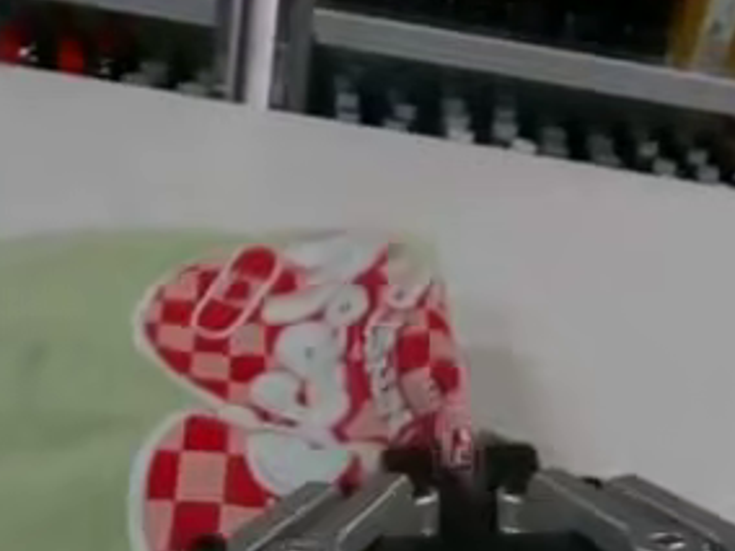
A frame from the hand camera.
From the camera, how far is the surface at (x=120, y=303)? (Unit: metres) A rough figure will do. 0.29
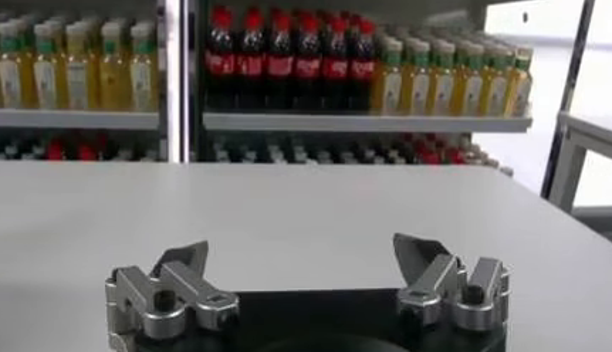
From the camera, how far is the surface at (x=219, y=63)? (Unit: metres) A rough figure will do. 1.10
